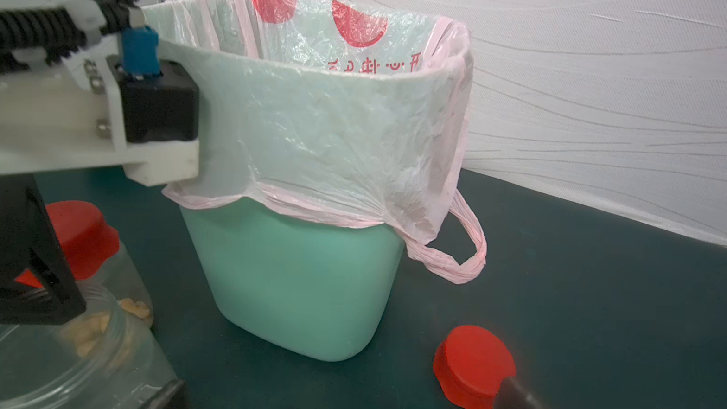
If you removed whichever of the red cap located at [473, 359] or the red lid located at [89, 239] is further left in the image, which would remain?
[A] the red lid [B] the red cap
B

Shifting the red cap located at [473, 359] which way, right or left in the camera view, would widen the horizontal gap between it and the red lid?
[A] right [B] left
A

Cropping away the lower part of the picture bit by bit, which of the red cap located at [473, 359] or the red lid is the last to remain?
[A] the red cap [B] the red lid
B

